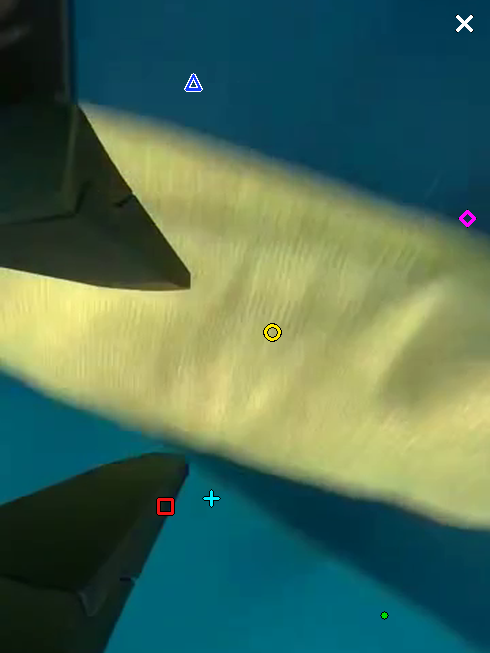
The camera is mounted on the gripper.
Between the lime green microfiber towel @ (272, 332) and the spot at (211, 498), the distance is 2.3 in.
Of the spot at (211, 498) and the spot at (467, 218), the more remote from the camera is the spot at (211, 498).
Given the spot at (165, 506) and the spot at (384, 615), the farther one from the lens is the spot at (384, 615).
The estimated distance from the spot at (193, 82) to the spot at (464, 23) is 2.8 in.
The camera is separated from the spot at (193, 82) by 5.2 in.
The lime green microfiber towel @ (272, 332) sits 5.0 in from the camera.
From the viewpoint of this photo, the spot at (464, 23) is 4.2 in away.
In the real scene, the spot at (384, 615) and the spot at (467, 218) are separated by 4.4 in, point to point.
